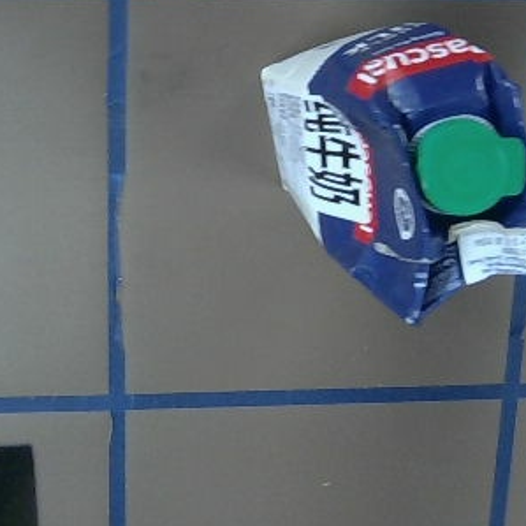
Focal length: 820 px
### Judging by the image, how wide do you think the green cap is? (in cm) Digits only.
3.4

